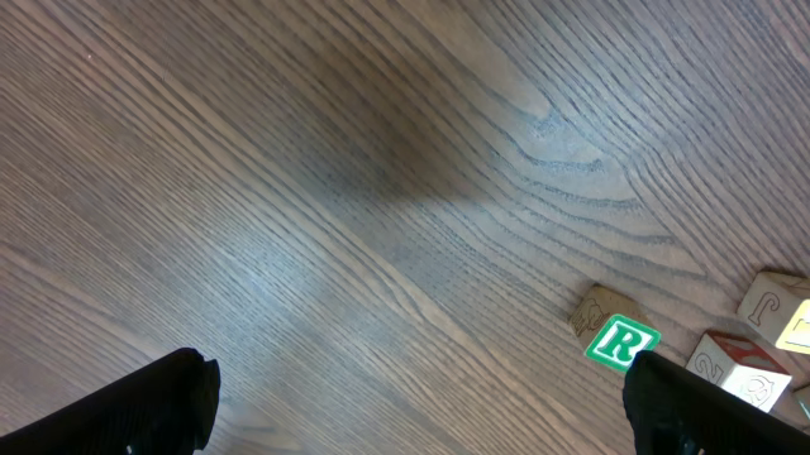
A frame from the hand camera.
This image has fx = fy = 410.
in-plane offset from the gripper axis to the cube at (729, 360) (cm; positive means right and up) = 17.7, -9.1
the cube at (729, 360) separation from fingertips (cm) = 22.1
